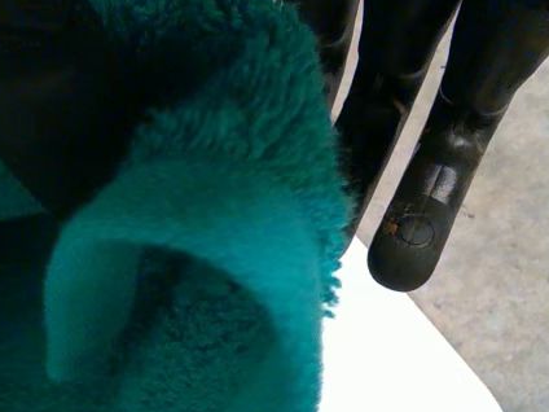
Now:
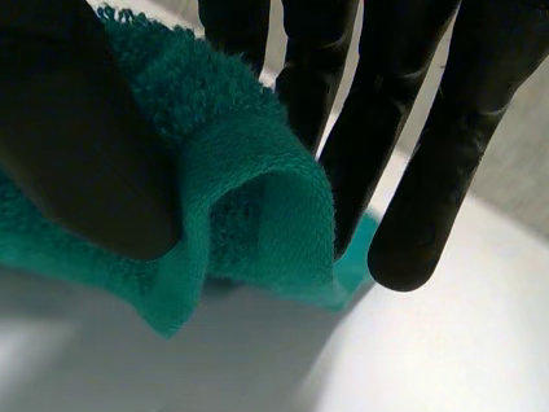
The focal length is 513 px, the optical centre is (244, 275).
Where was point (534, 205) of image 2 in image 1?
[453, 310]
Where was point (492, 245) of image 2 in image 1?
[395, 353]
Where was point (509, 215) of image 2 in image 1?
[427, 312]
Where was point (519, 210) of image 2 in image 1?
[438, 310]
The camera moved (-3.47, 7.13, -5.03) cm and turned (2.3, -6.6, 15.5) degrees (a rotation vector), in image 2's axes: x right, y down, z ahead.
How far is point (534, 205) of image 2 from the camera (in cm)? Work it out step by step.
Same point in image 1: (453, 310)
Lens distortion: small
With the camera's turn undone = (453, 310) rotated by (-2.3, 6.6, -15.5) degrees = (530, 264)
Shift in y = 264 - 205 = 59 px
Pixels from centre = 264 - 275 = -11 px
Depth = (focal length * move down - pixels from centre * move ahead) / shift = (513 * 7.13 - (-11) * (-5.03)) / 59 = (3657.69 - 55.33) / 59 = 3602.36 / 59 = 61.1 cm
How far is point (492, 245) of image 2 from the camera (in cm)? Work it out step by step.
Same point in image 1: (395, 353)
Lens distortion: small
With the camera's turn undone = (395, 353) rotated by (-2.3, 6.6, -15.5) degrees = (481, 324)
Shift in y = 324 - 245 = 79 px
Pixels from centre = 324 - 275 = 49 px
Depth = (focal length * move down - pixels from centre * move ahead) / shift = (513 * 7.13 - 49 * (-5.03)) / 79 = (3657.69 - (-246.47)) / 79 = 3904.16 / 79 = 49.4 cm
